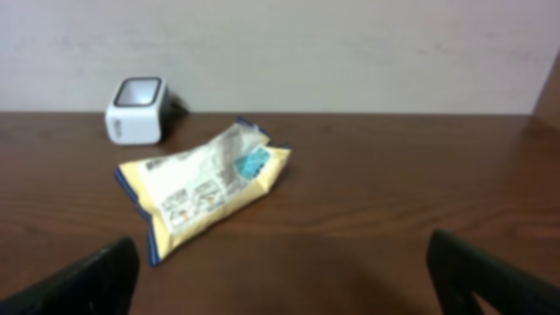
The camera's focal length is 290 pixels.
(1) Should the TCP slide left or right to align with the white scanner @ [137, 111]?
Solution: left
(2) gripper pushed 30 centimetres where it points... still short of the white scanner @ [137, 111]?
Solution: Yes
